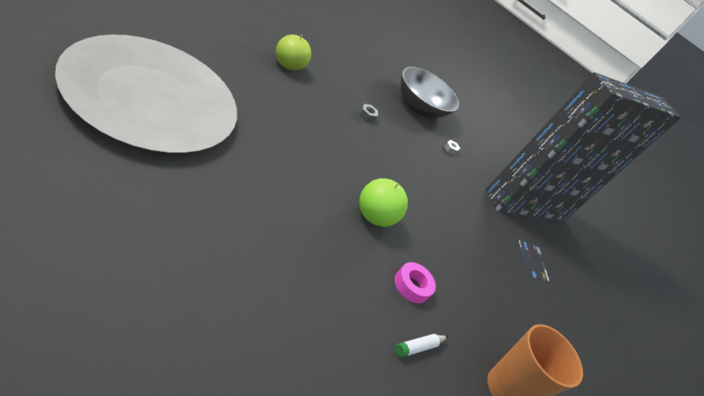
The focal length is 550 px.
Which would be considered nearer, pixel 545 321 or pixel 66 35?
pixel 66 35

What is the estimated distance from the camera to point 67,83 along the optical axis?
73.4 centimetres

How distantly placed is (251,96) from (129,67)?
198 millimetres

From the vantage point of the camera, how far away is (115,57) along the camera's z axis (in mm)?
826

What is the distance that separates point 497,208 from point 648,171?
2.662ft

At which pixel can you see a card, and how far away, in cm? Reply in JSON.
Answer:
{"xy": [533, 261], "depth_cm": 100.6}

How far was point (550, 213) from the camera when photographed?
1127 mm

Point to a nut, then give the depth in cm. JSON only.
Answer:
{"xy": [368, 113], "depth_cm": 104.8}

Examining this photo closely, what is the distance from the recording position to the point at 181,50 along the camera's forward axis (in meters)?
0.90

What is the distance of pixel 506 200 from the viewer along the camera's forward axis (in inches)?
41.19

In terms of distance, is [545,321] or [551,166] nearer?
[545,321]

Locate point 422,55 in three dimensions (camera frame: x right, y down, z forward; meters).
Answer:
(0.180, -0.365, 1.395)

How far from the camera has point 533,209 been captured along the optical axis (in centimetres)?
109.7

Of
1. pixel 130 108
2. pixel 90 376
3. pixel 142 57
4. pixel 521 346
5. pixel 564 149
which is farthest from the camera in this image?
pixel 564 149

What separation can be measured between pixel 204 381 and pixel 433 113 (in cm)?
74.9

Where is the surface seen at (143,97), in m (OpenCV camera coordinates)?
(-0.307, -0.147, 0.802)

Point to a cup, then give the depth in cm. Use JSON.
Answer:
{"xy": [527, 372], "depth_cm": 68.6}

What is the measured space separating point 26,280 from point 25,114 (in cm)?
24.7

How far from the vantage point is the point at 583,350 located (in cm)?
90.3

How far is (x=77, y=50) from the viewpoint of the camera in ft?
2.57
